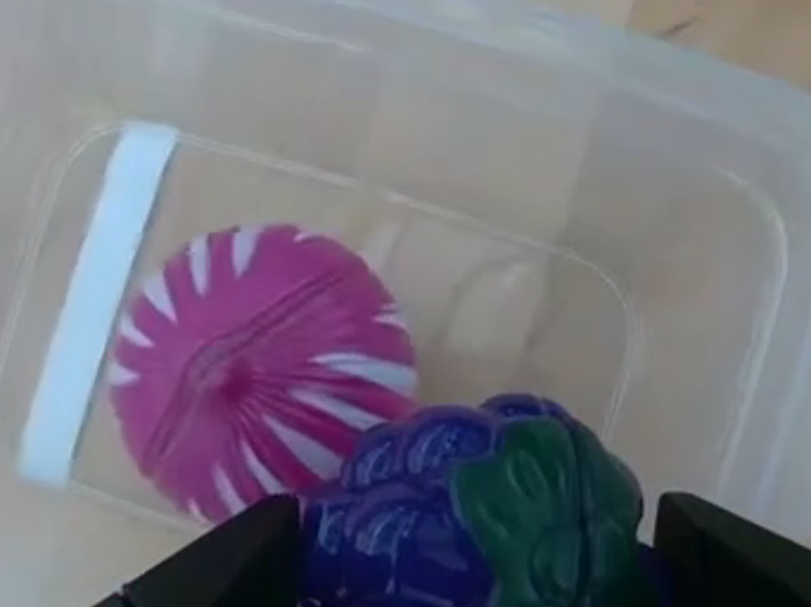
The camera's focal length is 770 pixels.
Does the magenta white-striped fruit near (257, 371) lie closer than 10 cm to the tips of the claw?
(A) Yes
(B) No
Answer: (A) Yes
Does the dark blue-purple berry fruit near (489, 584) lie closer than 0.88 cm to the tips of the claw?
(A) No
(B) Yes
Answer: (A) No
